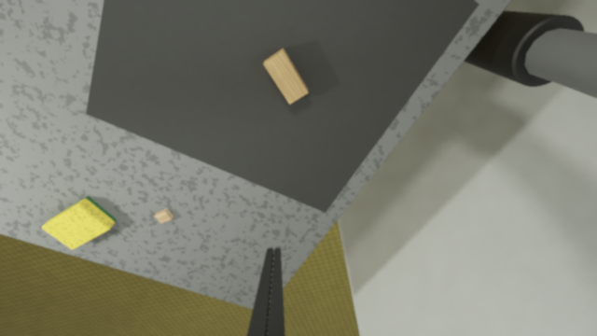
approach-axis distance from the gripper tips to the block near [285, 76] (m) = 0.292
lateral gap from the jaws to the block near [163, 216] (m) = left 0.233
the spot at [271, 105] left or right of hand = left
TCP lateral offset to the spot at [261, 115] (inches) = left 1.7
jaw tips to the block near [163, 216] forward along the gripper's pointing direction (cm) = 30.2
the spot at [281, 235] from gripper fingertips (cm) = 43.2
